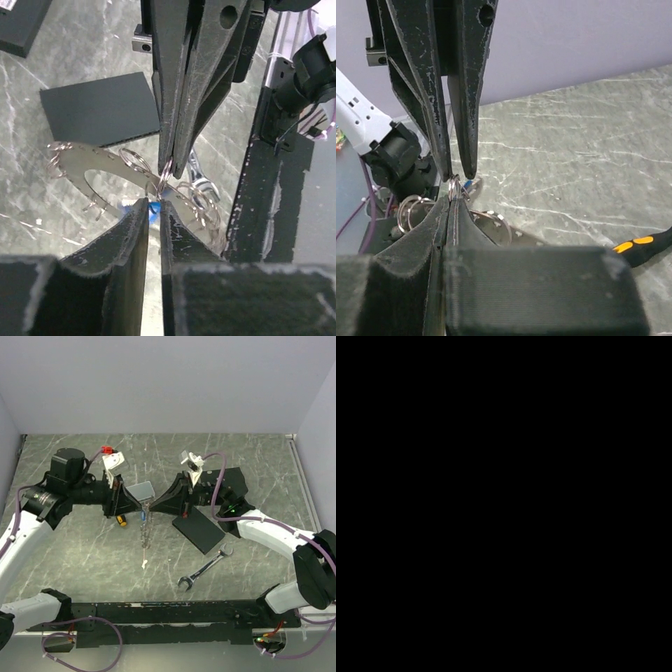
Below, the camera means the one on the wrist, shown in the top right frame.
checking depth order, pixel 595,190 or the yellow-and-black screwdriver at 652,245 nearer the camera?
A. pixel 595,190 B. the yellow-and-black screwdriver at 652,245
B
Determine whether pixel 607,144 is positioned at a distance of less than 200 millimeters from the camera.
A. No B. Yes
A
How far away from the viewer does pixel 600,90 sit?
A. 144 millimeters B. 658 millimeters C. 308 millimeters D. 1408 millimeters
B
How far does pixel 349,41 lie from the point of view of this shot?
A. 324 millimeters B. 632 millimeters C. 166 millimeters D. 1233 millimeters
B
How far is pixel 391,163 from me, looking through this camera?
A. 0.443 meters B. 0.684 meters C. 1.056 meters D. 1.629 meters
A
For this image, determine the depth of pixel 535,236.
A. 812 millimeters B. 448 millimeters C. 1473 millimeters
B
